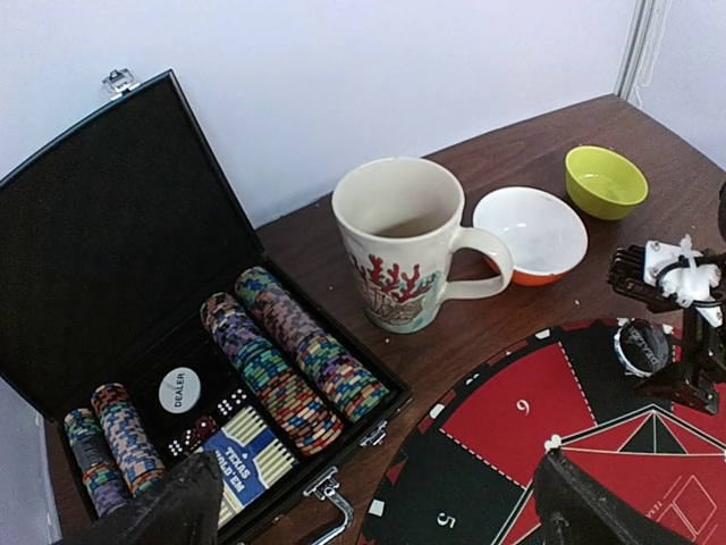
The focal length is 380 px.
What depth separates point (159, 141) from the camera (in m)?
0.285

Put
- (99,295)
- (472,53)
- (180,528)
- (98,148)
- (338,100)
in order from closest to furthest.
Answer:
1. (180,528)
2. (98,148)
3. (99,295)
4. (338,100)
5. (472,53)

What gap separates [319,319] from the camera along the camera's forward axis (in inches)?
13.42

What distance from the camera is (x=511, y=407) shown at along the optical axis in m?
0.300

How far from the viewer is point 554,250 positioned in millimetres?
364

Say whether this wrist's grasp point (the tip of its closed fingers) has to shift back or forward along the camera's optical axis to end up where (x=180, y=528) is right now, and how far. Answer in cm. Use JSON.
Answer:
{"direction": "back", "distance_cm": 2.2}

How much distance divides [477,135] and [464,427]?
0.434m

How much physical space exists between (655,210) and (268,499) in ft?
1.859

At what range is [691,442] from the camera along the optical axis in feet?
0.824

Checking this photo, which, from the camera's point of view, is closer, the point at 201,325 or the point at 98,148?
the point at 98,148

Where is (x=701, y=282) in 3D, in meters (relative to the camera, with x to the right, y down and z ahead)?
(0.235, -0.001, 0.205)

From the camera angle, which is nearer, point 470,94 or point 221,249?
point 221,249

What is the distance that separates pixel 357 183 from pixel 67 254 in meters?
0.265

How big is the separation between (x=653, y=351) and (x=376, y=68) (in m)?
0.427

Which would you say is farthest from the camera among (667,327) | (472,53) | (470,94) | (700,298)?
(470,94)

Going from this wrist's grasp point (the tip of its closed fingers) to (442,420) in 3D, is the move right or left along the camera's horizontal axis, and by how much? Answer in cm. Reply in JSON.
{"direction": "right", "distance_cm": 5.6}

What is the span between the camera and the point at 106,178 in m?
0.266

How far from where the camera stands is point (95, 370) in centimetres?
30.3

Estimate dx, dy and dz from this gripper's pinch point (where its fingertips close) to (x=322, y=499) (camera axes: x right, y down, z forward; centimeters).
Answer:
(-3.9, 10.6, 15.5)

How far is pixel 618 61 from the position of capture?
584mm

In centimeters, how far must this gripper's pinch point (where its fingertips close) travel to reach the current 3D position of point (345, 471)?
21.4

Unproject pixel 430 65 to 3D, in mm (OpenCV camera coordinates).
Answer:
(71, -273, 423)

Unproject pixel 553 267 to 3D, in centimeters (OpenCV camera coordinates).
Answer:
(17.8, -1.6, 35.1)

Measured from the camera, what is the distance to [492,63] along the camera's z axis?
46.0cm

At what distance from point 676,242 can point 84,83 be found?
687 mm

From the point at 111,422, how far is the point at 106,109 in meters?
0.270

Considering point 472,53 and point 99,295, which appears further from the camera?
point 472,53
